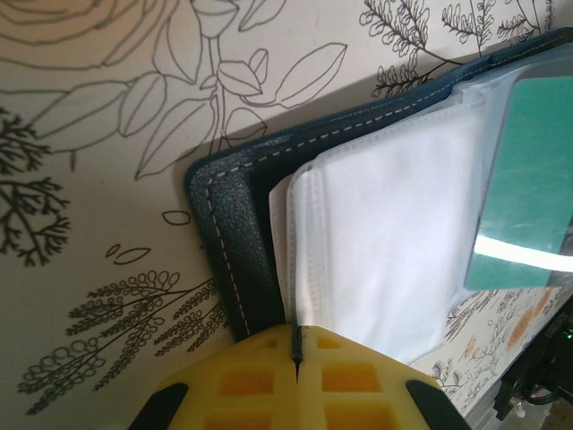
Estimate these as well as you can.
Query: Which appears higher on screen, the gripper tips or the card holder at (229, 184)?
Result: the card holder at (229, 184)
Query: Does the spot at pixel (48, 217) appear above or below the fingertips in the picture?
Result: above
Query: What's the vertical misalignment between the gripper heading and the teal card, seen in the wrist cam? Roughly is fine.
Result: 0.02 m up
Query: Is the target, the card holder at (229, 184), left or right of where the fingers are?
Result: left
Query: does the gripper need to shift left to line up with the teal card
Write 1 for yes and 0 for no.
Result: 0
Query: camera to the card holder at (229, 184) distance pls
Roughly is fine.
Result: 0.07 m
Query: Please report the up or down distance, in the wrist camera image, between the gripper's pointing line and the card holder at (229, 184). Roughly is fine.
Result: 0.05 m up
